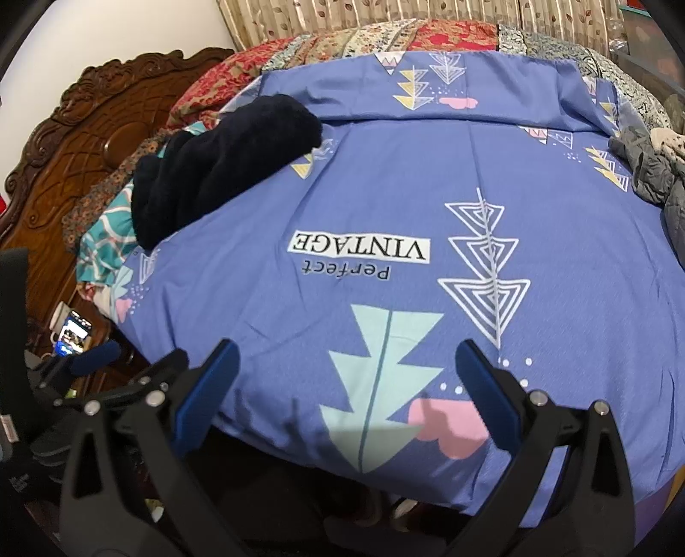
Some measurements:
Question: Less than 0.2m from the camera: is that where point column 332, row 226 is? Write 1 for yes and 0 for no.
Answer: 0

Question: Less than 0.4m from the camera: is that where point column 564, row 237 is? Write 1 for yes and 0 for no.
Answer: 1

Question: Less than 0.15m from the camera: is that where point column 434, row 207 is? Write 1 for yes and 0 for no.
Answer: 0

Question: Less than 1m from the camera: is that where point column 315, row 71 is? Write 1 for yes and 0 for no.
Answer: 1

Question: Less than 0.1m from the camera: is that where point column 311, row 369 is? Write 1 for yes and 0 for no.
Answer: 0

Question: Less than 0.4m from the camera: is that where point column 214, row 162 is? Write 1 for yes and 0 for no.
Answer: 0

